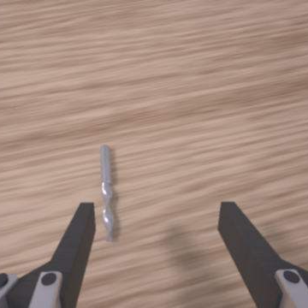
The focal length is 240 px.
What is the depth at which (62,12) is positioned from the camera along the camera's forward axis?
33.7cm

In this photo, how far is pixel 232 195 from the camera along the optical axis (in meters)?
0.20

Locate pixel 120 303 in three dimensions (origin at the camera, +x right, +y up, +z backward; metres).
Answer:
(-0.023, -0.101, -0.160)

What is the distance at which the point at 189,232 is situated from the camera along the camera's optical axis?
0.610 feet

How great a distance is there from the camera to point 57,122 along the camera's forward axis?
236 mm

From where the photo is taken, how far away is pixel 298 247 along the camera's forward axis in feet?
0.60

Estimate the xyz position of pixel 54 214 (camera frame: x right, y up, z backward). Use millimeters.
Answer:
(-81, -50, -188)

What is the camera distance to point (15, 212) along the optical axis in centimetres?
18.8

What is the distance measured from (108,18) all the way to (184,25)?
105 millimetres

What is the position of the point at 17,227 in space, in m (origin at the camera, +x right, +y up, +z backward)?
(-0.108, -0.058, -0.182)

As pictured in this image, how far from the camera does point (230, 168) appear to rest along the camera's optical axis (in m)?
0.21

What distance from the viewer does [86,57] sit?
28.8cm

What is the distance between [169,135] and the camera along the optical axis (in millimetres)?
232
